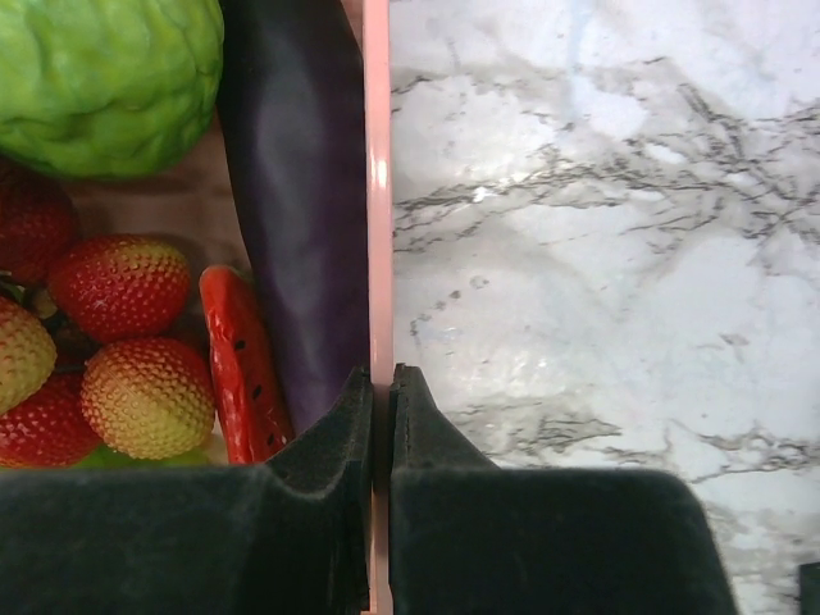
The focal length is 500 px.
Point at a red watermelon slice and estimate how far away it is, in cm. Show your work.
Location: (237, 365)
Opposite edges: (210, 370), (270, 356)
Span in pixels = sqrt((270 - 210)^2 + (370 - 356)^2) = 62 px
Actual span: about 1.9 cm
Distance from the camera = focal length * actual span / span in pixels = 500 * 1.9 / 62 = 15.3 cm
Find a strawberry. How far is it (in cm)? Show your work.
Location: (122, 288)
Opposite edges: (110, 235), (129, 337)
Span in pixels = sqrt((129 - 110)^2 + (337 - 235)^2) = 104 px
Actual span: about 3.4 cm
Distance from the camera = focal length * actual span / span in pixels = 500 * 3.4 / 104 = 16.3 cm
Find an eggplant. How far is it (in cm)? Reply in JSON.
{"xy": [301, 192], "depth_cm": 15.0}
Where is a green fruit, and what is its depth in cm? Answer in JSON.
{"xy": [109, 77], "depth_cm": 11.9}
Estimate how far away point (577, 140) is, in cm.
20.9
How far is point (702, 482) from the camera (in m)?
0.247
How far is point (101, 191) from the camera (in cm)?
17.7
